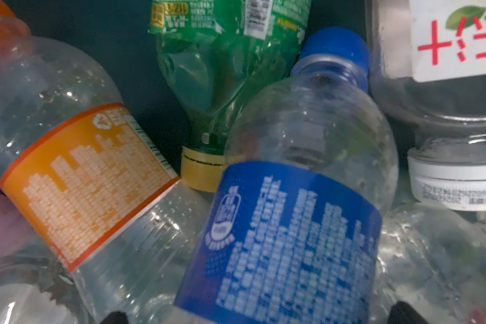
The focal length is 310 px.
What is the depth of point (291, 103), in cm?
10.2
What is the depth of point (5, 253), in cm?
14.4
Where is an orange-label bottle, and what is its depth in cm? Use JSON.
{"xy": [92, 176], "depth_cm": 11.2}
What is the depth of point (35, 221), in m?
0.116
